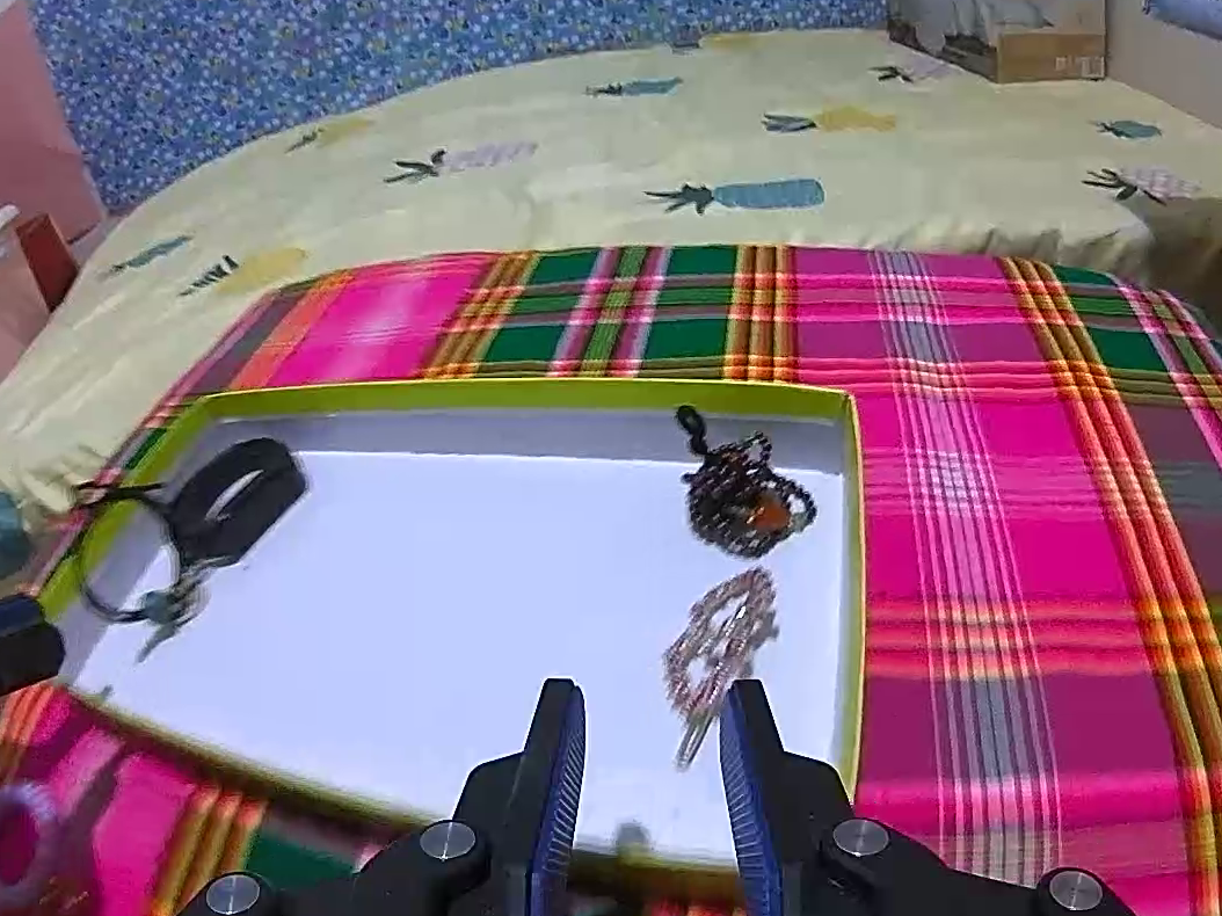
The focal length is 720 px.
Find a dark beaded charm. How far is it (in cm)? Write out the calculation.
Position in the image: (744, 507)
Endpoints: (677, 409), (774, 545)
Size in pixels = √((774 − 677)² + (545 − 409)²) = 167 px
True size ≈ 5.2 cm
Depth = focal length × true size / size in pixels = 720 × 5.2 / 167 = 22.4 cm
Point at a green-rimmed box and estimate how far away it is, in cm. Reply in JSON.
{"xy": [480, 538], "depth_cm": 23.7}
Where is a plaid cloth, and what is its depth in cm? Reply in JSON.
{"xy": [1118, 654], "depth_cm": 17.4}
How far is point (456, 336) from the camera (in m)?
0.337
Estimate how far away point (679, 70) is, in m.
1.052
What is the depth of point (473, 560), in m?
0.231
